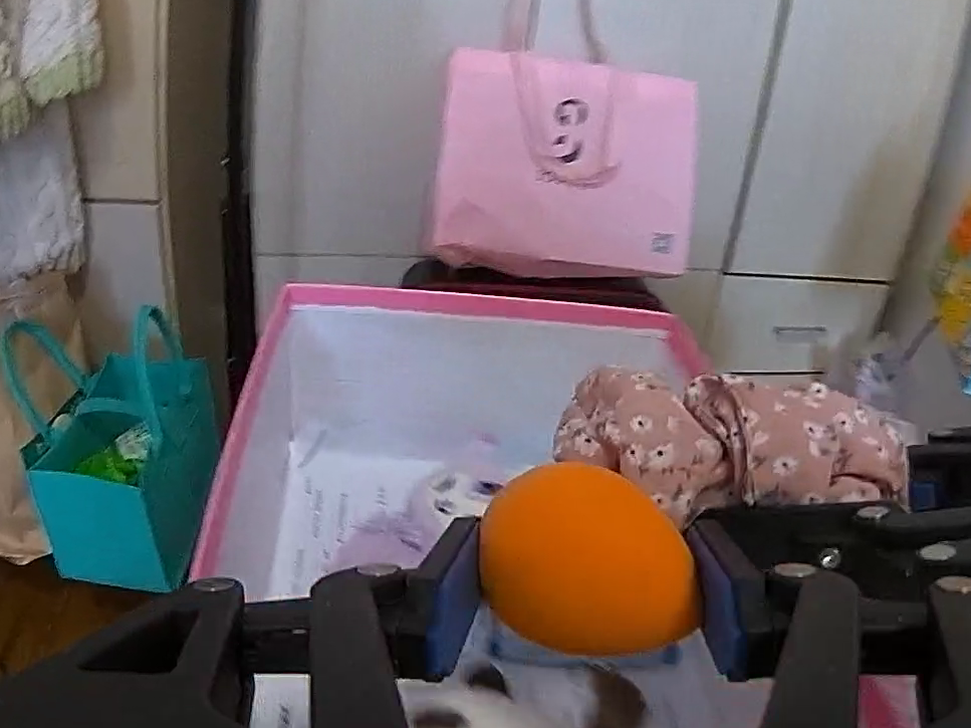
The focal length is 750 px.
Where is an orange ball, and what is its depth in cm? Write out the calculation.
Position in the image: (583, 564)
Edges: (480, 559), (692, 559)
Apparent size = 692 - 480 = 212 px
Real size ≈ 4.0 cm
Depth = focal length × real size / apparent size = 750 × 4.0 / 212 = 14.2 cm
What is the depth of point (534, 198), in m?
0.889
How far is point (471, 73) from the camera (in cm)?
86.0
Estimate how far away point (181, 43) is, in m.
0.931
